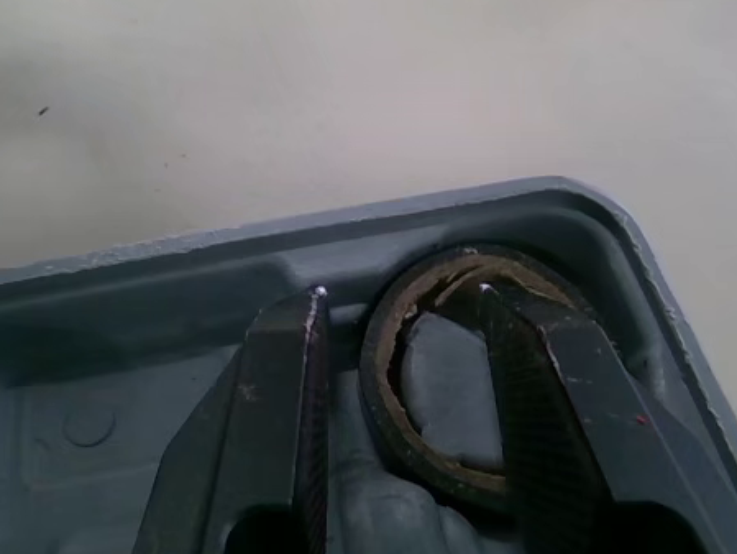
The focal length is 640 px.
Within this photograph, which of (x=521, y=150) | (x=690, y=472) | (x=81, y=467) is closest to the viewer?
(x=690, y=472)

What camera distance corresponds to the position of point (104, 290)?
0.105 m

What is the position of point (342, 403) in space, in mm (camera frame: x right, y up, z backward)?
(-4, -20, -105)

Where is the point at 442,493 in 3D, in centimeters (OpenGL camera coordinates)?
(1.1, -3.1, -9.5)

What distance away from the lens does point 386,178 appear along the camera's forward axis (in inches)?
5.22

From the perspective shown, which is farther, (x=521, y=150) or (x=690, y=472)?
(x=521, y=150)

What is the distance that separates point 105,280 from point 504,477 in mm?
69

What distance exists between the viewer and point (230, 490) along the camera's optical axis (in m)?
0.060

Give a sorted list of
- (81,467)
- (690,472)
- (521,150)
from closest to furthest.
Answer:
1. (690,472)
2. (81,467)
3. (521,150)

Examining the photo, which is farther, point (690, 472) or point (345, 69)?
point (345, 69)

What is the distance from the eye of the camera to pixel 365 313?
110 millimetres

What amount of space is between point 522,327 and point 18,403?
3.30 inches

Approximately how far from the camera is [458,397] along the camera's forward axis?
0.103m

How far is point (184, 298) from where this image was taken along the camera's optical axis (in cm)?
10.8

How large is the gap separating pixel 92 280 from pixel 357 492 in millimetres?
54

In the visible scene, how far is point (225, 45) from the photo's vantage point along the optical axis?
15.3 cm

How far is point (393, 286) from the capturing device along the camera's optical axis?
0.354 ft

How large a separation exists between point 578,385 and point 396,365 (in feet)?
0.139

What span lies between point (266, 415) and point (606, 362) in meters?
0.037

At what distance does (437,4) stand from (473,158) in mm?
50

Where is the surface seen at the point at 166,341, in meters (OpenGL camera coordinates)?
(-0.035, -0.011, -0.110)

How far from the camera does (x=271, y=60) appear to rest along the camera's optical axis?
0.150 m

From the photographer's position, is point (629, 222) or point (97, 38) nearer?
point (629, 222)
